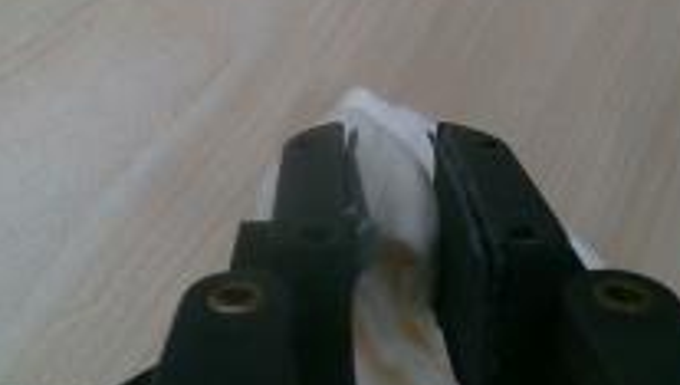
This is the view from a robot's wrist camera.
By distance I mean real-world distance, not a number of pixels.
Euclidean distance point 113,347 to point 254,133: 49 mm
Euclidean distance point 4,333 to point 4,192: 24 mm
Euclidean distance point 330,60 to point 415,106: 22 mm
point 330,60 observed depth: 158 mm
